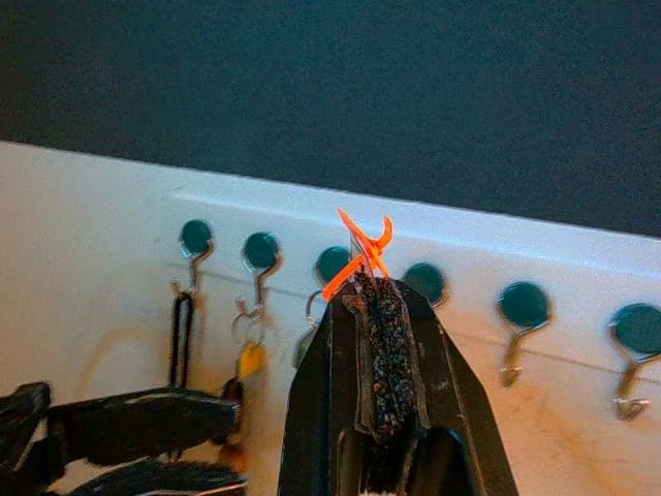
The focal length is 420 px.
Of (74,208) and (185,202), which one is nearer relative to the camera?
(185,202)

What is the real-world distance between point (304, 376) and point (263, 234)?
0.130 meters

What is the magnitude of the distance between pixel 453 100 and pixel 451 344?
117mm

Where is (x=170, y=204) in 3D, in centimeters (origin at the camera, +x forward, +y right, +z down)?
(22.3, -8.5, -2.1)

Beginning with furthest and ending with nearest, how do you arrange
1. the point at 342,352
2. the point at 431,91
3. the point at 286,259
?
the point at 286,259 > the point at 431,91 > the point at 342,352

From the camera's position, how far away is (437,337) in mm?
83

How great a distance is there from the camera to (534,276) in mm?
158

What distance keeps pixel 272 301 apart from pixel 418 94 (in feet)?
0.370

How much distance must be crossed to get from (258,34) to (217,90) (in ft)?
0.111

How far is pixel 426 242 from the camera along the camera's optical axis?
0.174 metres

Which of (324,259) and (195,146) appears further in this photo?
(195,146)

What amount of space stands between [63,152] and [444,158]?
230 mm

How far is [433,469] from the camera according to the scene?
0.225ft

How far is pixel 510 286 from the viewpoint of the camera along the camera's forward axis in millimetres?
161

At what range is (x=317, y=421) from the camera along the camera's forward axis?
68mm

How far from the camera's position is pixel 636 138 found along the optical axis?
0.144 m

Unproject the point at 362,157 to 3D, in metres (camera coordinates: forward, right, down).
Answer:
(0.183, 0.014, -0.037)

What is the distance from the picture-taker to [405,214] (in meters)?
0.177

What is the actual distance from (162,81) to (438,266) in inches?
6.80

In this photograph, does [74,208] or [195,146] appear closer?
[195,146]

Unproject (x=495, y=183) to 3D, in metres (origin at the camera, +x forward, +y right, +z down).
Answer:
(0.163, 0.064, -0.023)

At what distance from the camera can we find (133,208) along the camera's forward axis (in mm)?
233

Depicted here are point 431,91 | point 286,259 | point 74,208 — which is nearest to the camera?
point 431,91
